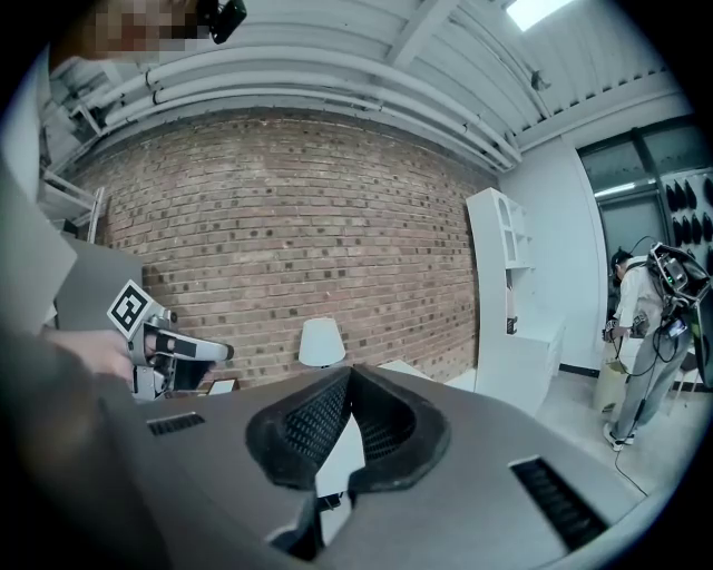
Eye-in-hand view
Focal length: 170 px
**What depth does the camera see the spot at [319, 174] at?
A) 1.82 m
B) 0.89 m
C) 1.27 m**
B

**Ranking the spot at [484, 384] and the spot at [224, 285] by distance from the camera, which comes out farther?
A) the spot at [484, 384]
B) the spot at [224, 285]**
A

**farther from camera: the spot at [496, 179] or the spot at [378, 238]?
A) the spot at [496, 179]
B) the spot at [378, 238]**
A

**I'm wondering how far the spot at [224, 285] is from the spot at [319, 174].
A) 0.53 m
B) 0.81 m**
B

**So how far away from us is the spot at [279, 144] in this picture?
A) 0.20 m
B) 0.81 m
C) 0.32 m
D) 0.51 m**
B

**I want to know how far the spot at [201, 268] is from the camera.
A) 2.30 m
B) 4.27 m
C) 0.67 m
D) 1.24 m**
C

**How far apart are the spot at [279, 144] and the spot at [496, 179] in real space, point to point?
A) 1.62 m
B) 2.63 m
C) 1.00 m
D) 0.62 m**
B

